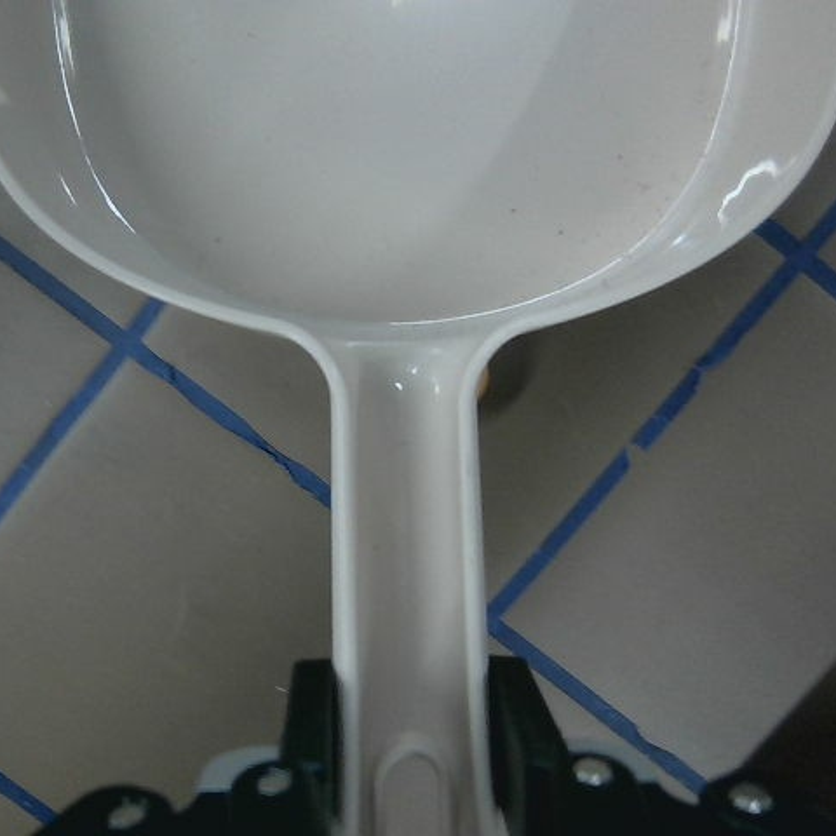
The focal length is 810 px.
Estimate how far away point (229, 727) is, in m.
0.43
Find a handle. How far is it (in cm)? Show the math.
Position in the image: (408, 575)
Edges: (333, 591), (481, 586)
Apparent size = sqrt((481 - 333)^2 + (591 - 586)^2) = 148 px
Real size ≈ 2.9 cm
Depth = focal length * real size / apparent size = 810 * 2.9 / 148 = 15.9 cm
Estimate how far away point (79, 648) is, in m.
0.43
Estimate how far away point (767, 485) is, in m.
0.41
